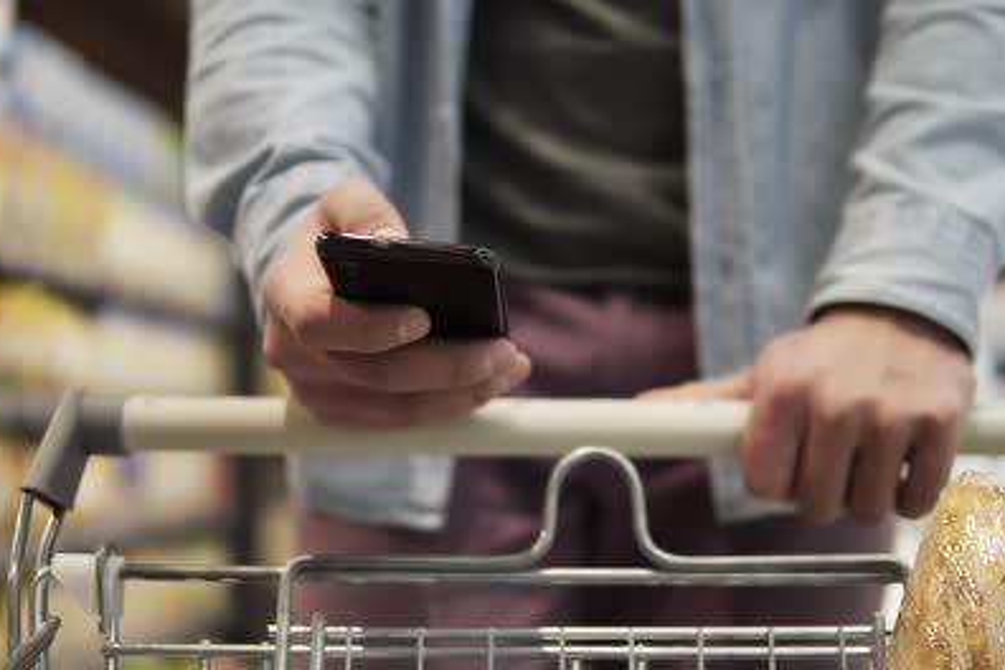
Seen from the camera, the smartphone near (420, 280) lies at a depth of 0.941 m.
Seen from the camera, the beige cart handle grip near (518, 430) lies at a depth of 1.051 m.
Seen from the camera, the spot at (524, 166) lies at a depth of 1.361 m.
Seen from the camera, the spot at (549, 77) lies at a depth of 1.346 m.
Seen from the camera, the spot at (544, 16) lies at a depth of 1.353 m.
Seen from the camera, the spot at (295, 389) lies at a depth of 1.074 m.
